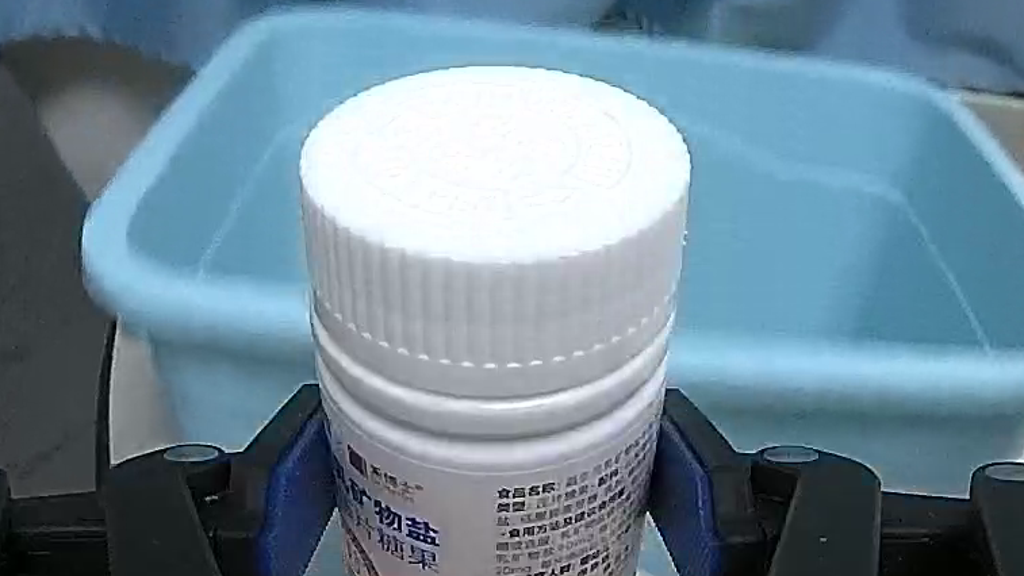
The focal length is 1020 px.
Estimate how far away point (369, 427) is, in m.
0.110
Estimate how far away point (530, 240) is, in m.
0.096
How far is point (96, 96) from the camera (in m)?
1.057
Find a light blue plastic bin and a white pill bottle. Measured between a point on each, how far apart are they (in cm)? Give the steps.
Light blue plastic bin: at (888, 302), depth ≈ 43.6 cm
White pill bottle: at (497, 222), depth ≈ 9.8 cm
Gap across the image ≈ 18.3 cm
Depth gap = 43.6 - 9.8 = 33.8 cm
Total distance = sqrt(gap across the image^2 + depth gap^2) = sqrt(18.3^2 + 33.8^2) = 38.4 cm
